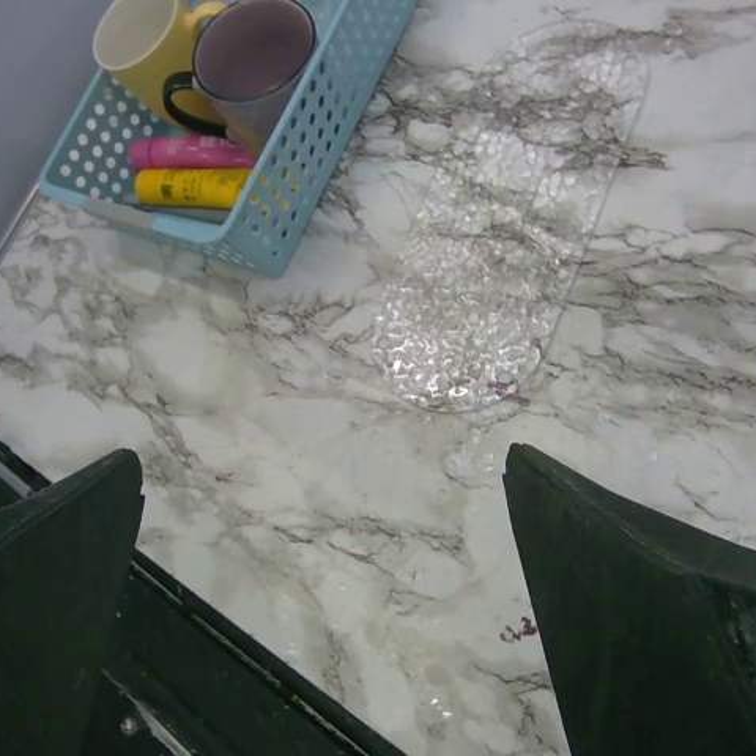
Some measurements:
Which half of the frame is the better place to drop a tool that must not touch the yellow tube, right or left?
Right.
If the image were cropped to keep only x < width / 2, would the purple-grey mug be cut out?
No.
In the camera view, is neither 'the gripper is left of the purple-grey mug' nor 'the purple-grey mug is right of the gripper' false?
No.
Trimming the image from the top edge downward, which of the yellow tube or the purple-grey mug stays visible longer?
The yellow tube.
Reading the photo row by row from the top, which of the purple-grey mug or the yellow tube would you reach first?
The purple-grey mug.
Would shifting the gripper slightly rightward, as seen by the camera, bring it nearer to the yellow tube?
No.
